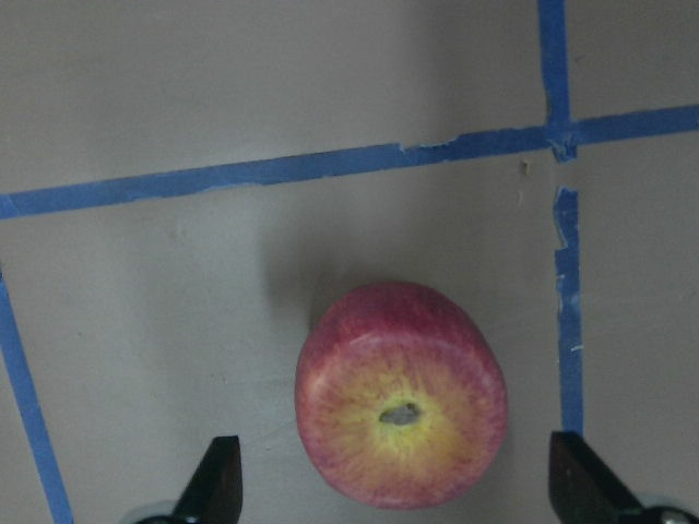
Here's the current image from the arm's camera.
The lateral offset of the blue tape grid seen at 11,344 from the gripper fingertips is 6.3 in to the left.
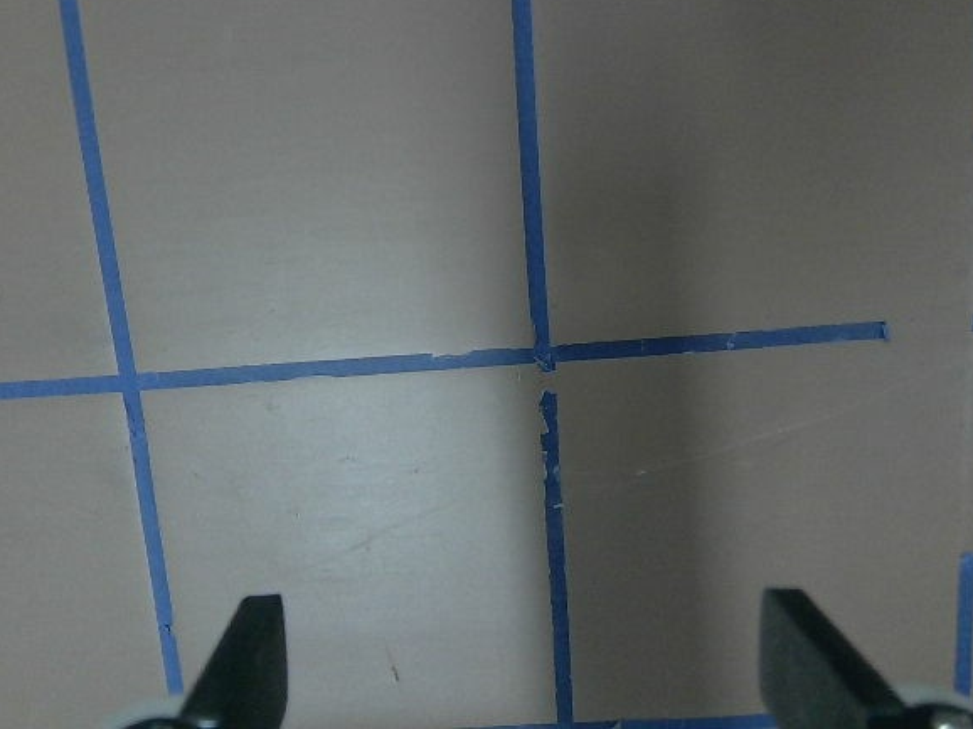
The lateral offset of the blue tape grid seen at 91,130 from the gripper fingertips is 8.4 in to the left.
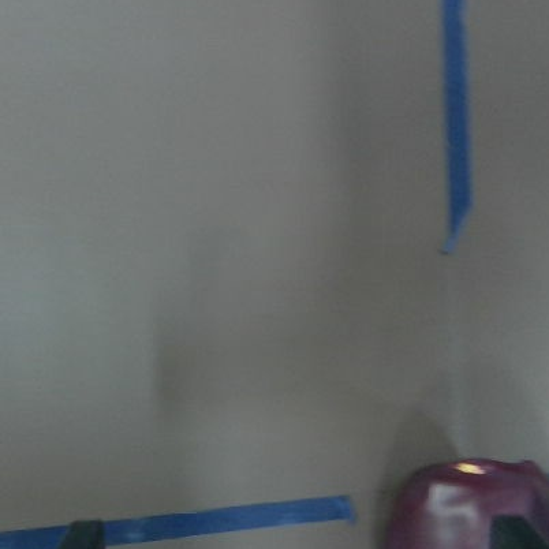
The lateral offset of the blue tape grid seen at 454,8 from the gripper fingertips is 2.7 in to the right.
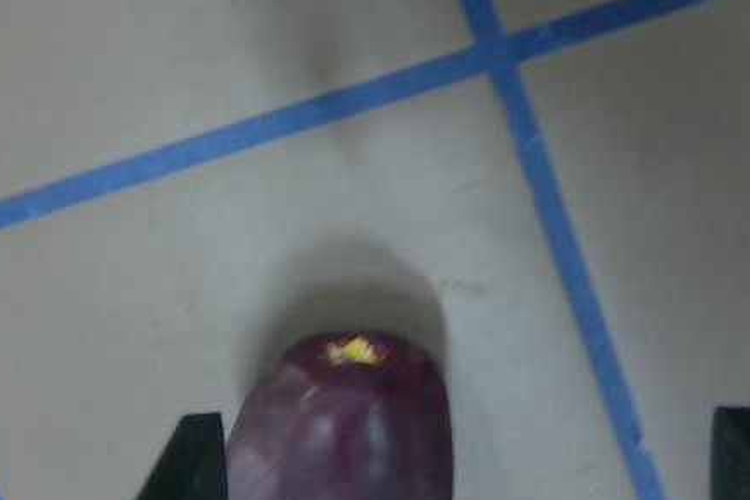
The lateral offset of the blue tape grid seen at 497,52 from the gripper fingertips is 0.7 in to the right.
